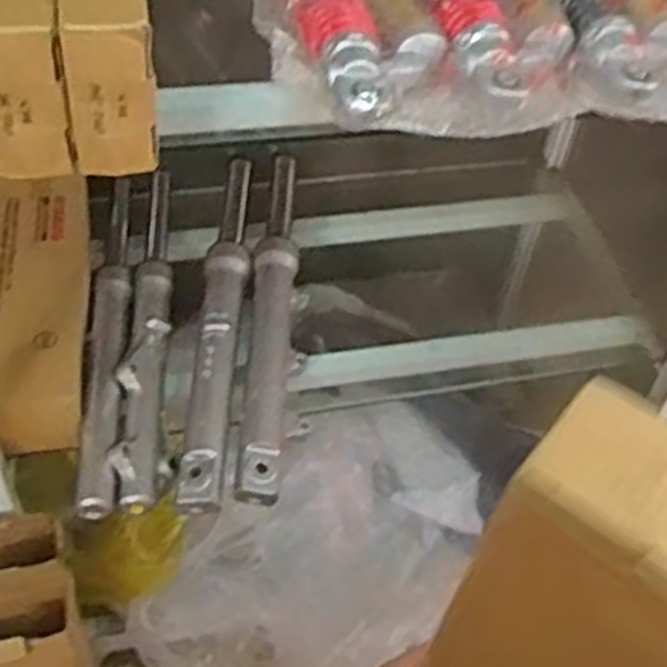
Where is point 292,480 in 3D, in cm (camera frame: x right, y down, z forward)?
(-5.0, 17.8, 109.2)

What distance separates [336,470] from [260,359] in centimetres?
23.4

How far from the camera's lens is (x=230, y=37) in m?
0.90

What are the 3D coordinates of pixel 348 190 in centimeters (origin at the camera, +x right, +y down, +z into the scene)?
(2.0, -18.7, 115.7)

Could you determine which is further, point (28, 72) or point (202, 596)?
point (202, 596)

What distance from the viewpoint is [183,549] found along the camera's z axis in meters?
1.10

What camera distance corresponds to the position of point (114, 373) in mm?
888

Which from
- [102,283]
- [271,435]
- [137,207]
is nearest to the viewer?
[271,435]

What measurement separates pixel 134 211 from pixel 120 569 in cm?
41.7

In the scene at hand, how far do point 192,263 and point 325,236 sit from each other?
0.557 ft

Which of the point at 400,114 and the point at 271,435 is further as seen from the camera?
the point at 271,435

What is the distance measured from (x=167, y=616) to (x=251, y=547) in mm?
140

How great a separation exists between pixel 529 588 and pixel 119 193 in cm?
90.6

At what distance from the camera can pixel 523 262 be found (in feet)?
4.36

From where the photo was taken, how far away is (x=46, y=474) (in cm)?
118.3

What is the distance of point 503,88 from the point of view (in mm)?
647

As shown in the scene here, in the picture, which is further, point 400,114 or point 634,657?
point 400,114

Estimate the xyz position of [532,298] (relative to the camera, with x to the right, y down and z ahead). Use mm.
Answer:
(300, -53, 1339)

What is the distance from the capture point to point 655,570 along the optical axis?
0.23 m

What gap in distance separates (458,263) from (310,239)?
0.32m

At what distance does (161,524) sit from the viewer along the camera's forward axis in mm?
1056

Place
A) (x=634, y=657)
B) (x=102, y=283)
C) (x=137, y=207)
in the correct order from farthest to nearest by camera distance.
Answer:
(x=137, y=207), (x=102, y=283), (x=634, y=657)

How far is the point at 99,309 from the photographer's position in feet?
3.10
